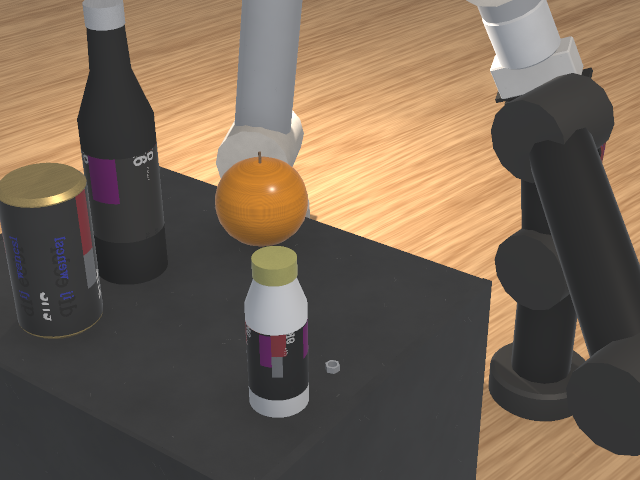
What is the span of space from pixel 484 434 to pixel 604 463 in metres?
0.12

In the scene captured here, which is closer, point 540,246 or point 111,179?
point 111,179

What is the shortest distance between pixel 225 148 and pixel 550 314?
49.3 cm

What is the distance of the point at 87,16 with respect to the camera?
811mm

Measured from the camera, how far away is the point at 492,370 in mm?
1148

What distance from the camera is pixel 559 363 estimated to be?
1113mm

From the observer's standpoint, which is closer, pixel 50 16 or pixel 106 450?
pixel 106 450

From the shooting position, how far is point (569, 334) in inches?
43.39

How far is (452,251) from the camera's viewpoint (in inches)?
55.89

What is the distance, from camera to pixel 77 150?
169.1 cm

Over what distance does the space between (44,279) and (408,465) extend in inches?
12.59

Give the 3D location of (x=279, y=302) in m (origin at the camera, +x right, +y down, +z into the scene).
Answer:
(-0.026, 0.041, 0.716)

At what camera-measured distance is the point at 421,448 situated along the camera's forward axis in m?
0.89

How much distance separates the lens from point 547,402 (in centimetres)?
110.8

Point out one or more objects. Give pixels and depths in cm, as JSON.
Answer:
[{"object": "can", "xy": [50, 249], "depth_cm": 79.9}]

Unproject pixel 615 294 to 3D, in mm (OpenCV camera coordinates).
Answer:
(234, 43, 869)

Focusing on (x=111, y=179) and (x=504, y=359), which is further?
(x=504, y=359)

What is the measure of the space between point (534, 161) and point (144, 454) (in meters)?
0.45
